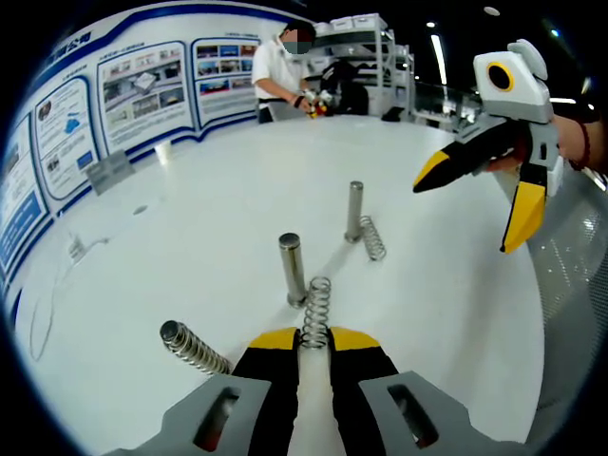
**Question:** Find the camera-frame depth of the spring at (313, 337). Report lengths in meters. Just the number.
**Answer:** 0.111

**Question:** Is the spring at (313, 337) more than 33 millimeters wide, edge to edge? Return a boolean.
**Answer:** false

